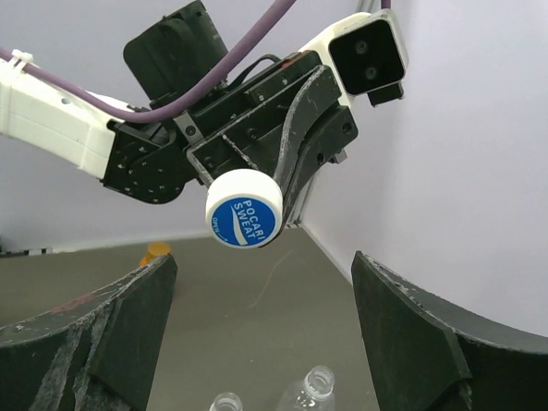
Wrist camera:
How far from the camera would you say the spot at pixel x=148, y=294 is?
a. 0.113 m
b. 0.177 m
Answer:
a
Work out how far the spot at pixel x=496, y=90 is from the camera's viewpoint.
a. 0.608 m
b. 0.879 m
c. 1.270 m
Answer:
a
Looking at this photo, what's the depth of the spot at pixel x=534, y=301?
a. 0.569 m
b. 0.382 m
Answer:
a
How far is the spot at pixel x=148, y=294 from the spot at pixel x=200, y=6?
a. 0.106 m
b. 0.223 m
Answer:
b
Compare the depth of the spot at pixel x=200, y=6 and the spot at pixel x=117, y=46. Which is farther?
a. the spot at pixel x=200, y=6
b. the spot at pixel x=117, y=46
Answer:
b
